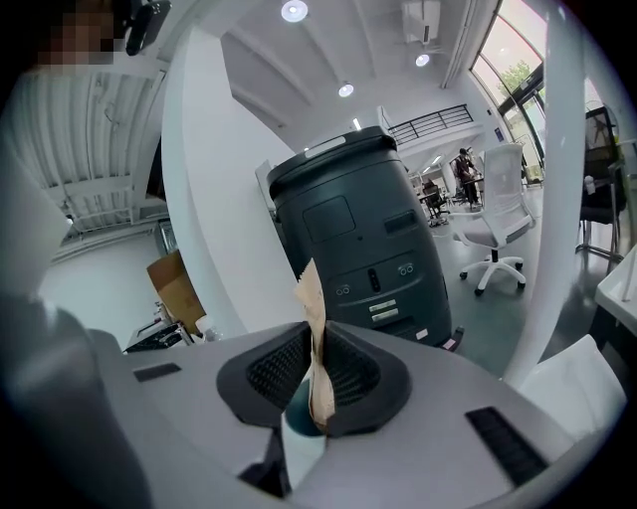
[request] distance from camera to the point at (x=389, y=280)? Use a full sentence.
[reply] The point at (x=389, y=280) has a depth from the camera of 47.3 cm.
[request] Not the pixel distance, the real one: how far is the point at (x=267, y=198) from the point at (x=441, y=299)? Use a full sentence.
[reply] The estimated distance from the point at (x=441, y=299) to the point at (x=267, y=198) is 75.6 cm.
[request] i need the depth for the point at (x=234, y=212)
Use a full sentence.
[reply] The point at (x=234, y=212) lies at roughly 35.8 cm from the camera.
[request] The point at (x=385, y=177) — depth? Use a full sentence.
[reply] The point at (x=385, y=177) has a depth from the camera of 43.2 cm.
